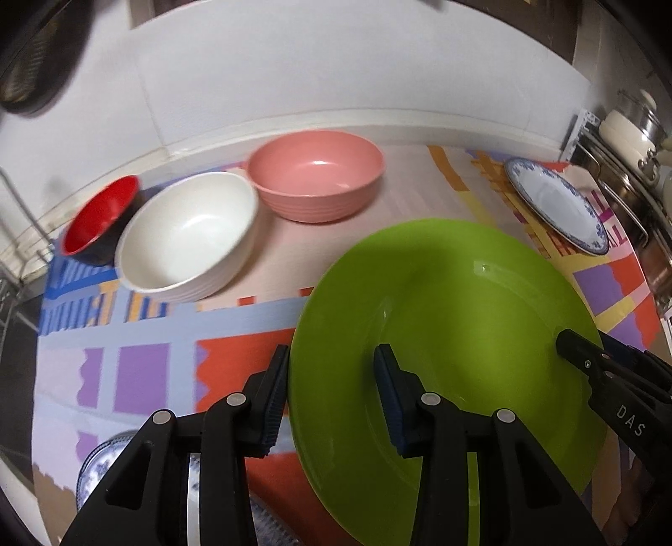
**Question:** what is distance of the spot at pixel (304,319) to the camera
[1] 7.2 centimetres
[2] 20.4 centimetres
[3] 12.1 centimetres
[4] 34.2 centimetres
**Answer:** 3

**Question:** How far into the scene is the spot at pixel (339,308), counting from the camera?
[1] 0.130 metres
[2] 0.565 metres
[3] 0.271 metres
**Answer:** 1

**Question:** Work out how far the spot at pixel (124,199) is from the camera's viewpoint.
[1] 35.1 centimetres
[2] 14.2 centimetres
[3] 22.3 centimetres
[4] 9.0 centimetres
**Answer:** 3

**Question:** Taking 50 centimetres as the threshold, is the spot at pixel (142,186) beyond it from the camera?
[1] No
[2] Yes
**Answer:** 1

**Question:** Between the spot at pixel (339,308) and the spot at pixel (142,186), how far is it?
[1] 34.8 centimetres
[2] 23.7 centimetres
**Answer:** 1

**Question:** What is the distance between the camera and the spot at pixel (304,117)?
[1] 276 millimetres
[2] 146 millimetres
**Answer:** 1

